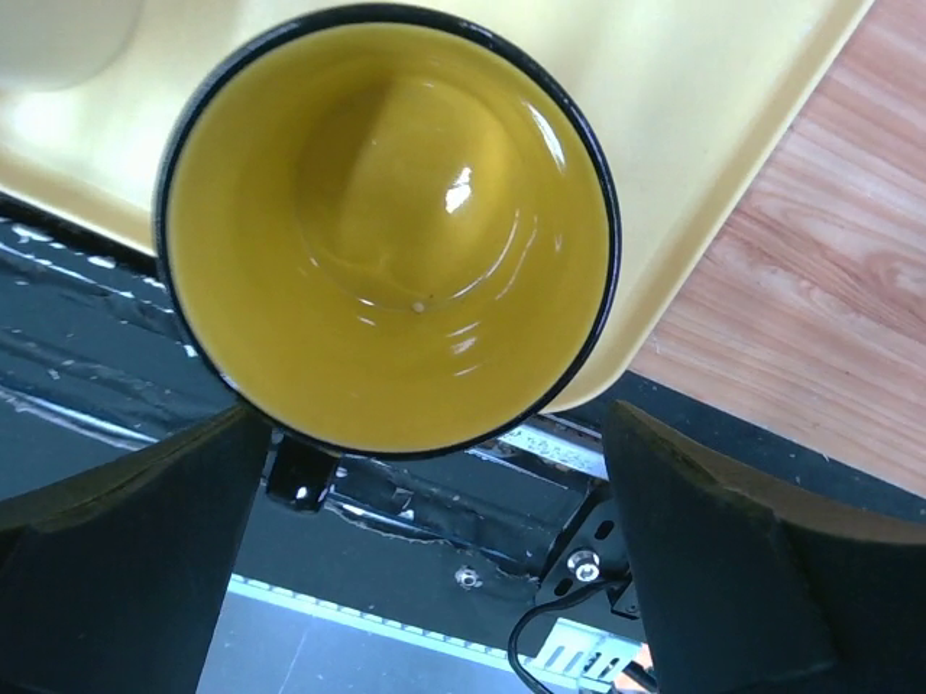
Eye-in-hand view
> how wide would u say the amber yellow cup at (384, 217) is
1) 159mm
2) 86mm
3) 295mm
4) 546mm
2
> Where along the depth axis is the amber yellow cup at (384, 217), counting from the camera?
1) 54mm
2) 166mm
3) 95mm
2
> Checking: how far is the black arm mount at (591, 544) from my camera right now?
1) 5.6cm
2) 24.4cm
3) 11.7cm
2
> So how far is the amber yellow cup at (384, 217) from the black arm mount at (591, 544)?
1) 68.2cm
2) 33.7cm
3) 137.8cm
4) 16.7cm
4
